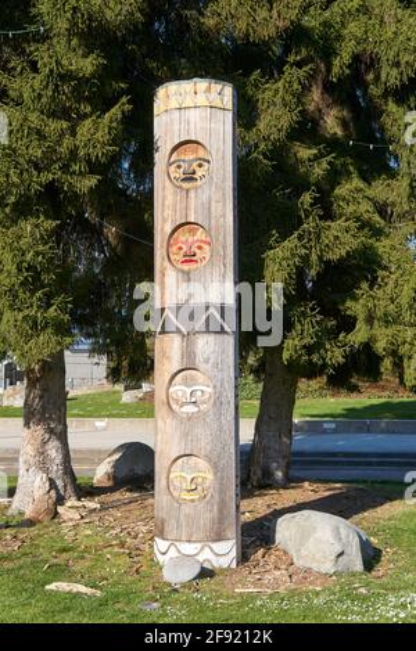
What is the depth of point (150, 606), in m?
5.91
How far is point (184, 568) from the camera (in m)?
6.64
